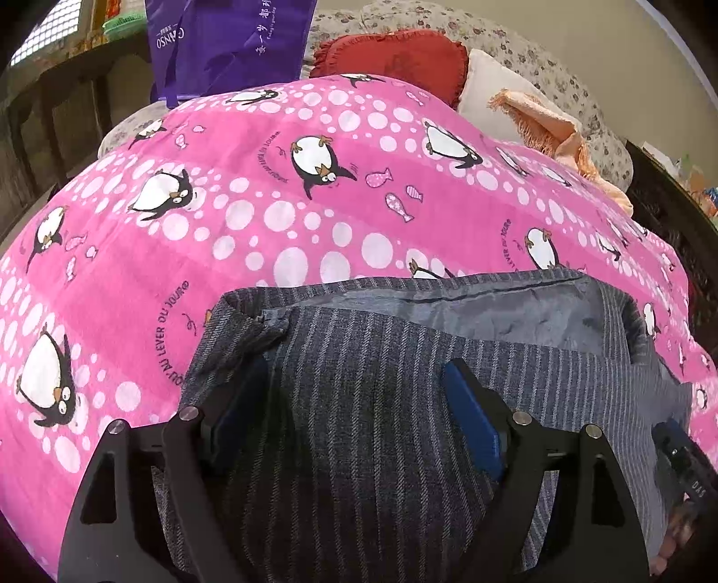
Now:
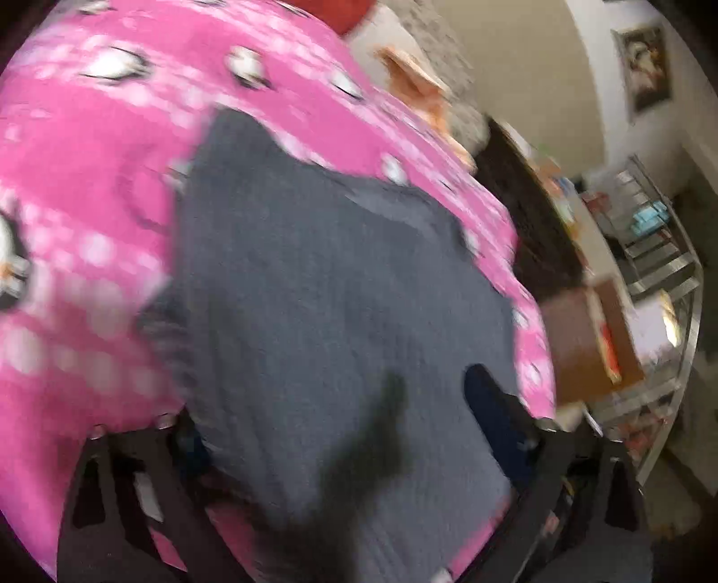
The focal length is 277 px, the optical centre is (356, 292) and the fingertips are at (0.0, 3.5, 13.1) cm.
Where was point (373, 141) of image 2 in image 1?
[499, 214]
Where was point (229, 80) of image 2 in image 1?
[291, 182]
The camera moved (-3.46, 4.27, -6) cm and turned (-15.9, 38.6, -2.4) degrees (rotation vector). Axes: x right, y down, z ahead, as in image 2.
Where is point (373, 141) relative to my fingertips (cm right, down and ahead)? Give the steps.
Match in image 1: (499, 214)
Lens distortion: too large to triangulate
Depth by eye ~ 25.3 cm
Right of the camera ~ 1.8 cm
Down from the camera ~ -15.5 cm
Offset = (right, down, depth) - fingertips = (1.8, -15.5, 25.3) - (0.0, 3.5, 13.1) = (1.8, -19.0, 12.2) cm
Would closing now pinch that exact spot? no
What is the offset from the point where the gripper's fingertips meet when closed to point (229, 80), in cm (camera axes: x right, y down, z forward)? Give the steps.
Match in image 1: (291, 182)
Lens distortion: too large to triangulate
Depth by eye ~ 14.2 cm
Right of the camera ~ -9.3 cm
Down from the camera ~ -15.6 cm
Offset = (right, down, depth) - fingertips = (-9.3, -15.6, 14.2) - (0.0, 3.5, 13.1) = (-9.3, -19.1, 1.1) cm
Would closing now pinch that exact spot? no
